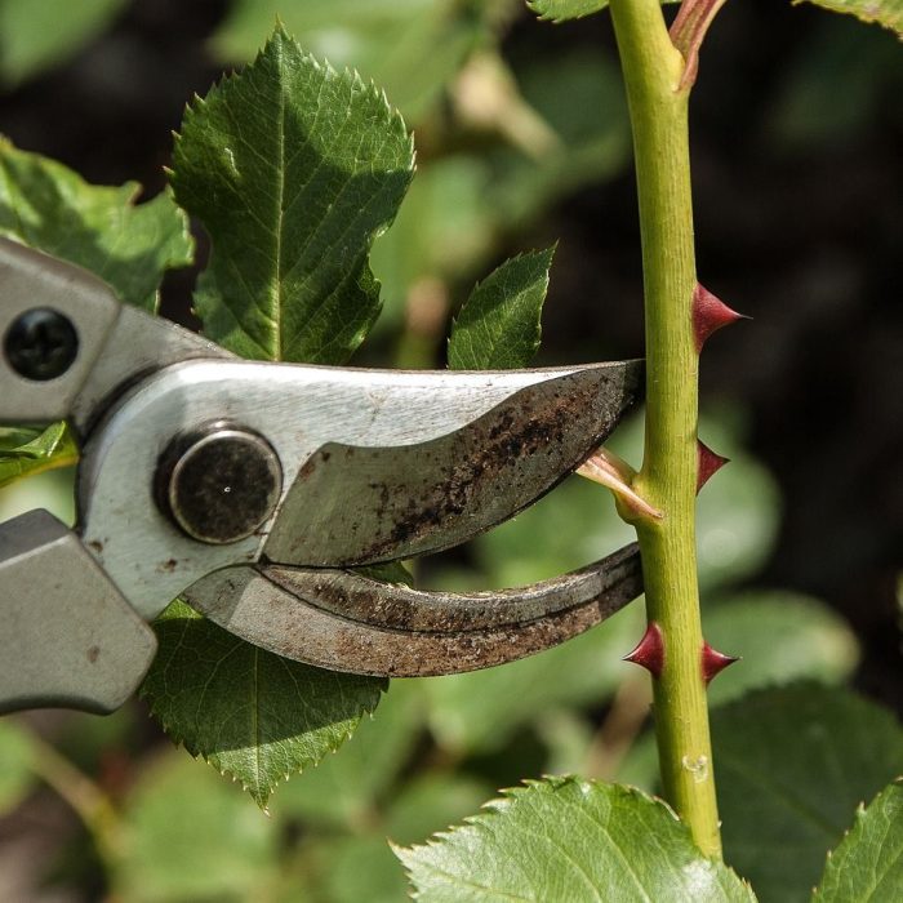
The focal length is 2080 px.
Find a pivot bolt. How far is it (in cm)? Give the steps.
Position in the image: (219, 484)
Endpoints: (158, 498), (281, 468)
Size in the image = √((281 - 158)² + (498 - 468)²) = 127 px
Physical size ≈ 1.6 cm
Distance = focal length × physical size / size in the image = 2080 × 1.6 / 127 = 26.2 cm
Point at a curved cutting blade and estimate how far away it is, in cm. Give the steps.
Position in the image: (409, 618)
Endpoints: (200, 610), (641, 591)
Size in the image = √((641 - 200)² + (610 - 591)²) = 441 px
Physical size ≈ 6.0 cm
Distance = focal length × physical size / size in the image = 2080 × 6.0 / 441 = 28.3 cm
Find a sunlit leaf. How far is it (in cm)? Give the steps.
Position in the image: (569, 850)
Endpoints: (396, 850), (752, 894)
Size in the image = √((752 - 396)² + (894 - 850)²) = 359 px
Physical size ≈ 4.9 cm
Distance = focal length × physical size / size in the image = 2080 × 4.9 / 359 = 28.4 cm
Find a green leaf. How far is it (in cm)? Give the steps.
Position in the image: (290, 203)
Endpoints: (280, 27), (288, 360)
Size in the image = √((288 - 280)² + (360 - 27)²) = 333 px
Physical size ≈ 4.7 cm
Distance = focal length × physical size / size in the image = 2080 × 4.7 / 333 = 29.4 cm
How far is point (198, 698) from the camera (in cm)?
28.4
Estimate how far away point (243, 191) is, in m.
0.29
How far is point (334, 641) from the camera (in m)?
0.28
